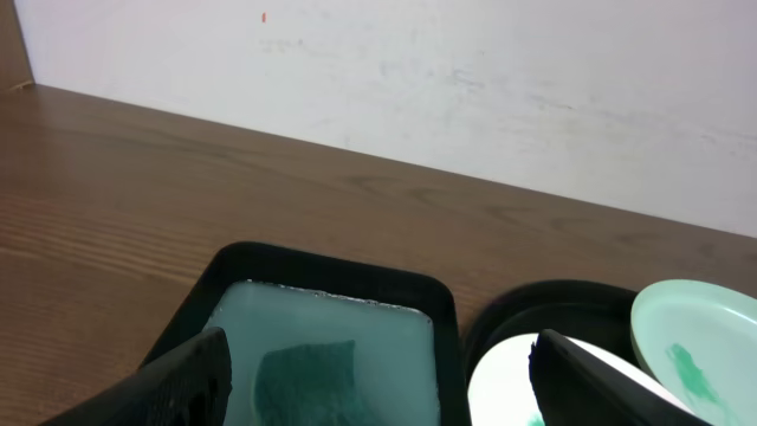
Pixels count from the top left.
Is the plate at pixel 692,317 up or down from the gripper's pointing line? Down.
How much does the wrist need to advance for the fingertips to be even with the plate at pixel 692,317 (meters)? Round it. 0.23 m.
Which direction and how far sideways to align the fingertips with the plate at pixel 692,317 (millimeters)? Right: 313 mm.
